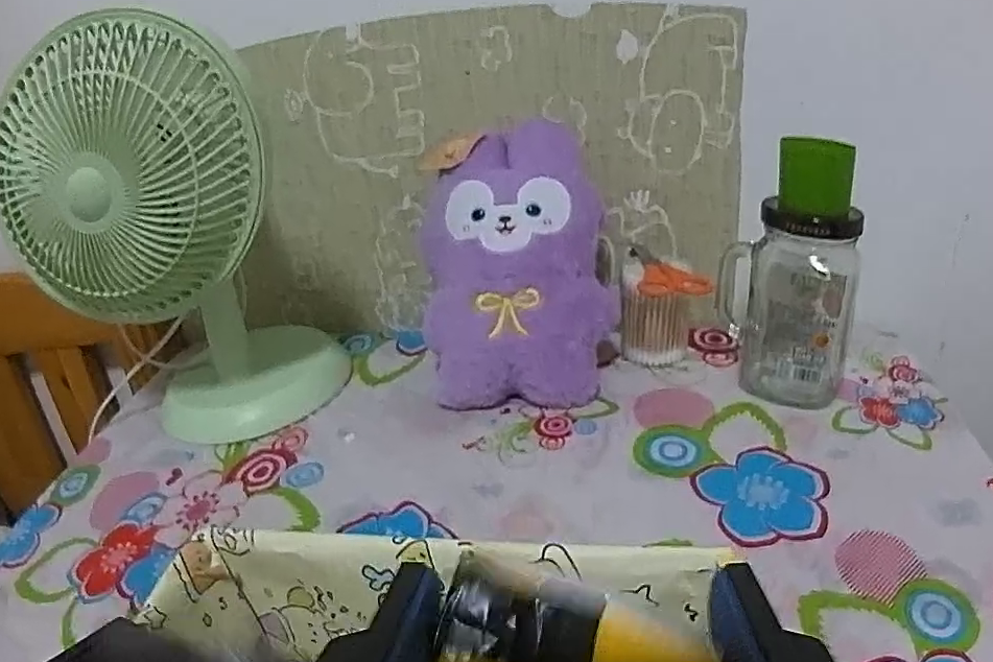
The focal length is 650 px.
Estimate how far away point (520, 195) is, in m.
0.444
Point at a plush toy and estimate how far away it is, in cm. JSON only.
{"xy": [523, 310], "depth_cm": 43.1}
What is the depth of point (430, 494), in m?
0.382
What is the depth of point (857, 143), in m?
0.477
